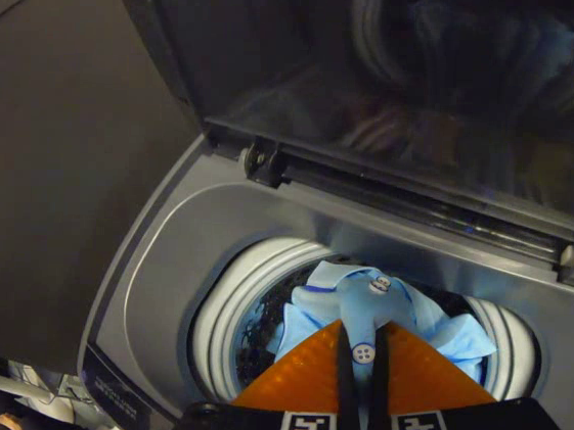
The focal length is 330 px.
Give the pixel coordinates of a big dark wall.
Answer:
[10, 147]

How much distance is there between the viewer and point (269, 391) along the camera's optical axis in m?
0.091

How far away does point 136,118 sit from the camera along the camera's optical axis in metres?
0.244

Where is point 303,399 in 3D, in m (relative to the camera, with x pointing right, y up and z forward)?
(0.001, -0.065, 0.085)

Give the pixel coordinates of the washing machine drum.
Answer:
[225,321]

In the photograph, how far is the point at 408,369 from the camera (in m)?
0.098

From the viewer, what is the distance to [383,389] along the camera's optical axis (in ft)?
0.288

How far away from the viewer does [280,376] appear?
0.332ft

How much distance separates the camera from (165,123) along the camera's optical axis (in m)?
0.269

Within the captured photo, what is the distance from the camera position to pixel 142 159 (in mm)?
267

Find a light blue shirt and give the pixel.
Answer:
(358, 311)

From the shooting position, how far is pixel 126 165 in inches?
10.06
